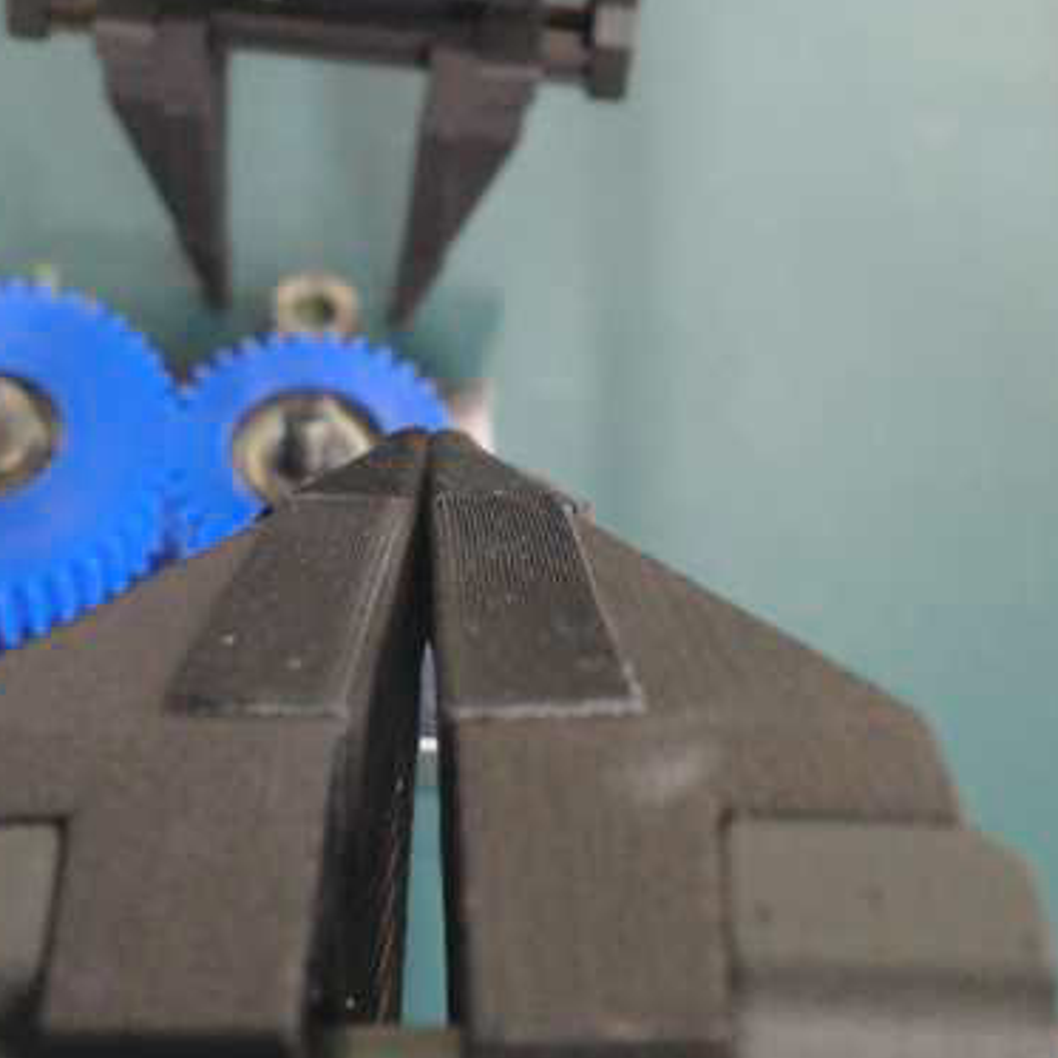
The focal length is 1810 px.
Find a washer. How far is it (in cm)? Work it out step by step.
Pixel: (316, 302)
Opposite edges: (273, 303), (358, 303)
Size in pixels = 358 - 273 = 85 px
Physical size ~ 2.3 cm
Depth = focal length * physical size / size in pixels = 1810 * 2.3 / 85 = 49.0 cm
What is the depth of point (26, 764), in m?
0.09
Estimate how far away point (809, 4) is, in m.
0.58
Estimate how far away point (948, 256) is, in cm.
52.1
